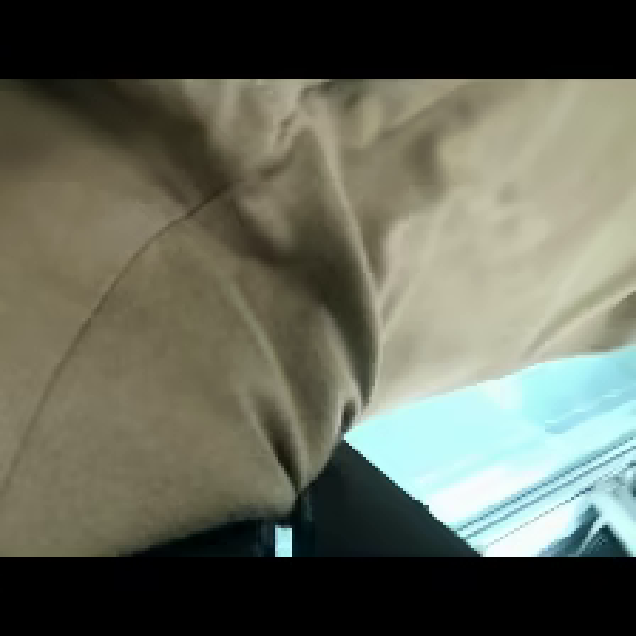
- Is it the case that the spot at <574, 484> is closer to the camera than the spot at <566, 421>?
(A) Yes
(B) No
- B
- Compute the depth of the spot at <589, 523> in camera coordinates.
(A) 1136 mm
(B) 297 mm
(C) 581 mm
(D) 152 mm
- C
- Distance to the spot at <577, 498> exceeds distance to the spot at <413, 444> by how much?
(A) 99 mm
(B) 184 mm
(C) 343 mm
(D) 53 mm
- B
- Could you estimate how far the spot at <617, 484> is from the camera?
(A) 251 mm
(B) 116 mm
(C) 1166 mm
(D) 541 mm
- D
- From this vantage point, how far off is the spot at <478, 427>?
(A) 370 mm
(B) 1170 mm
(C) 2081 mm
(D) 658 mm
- A
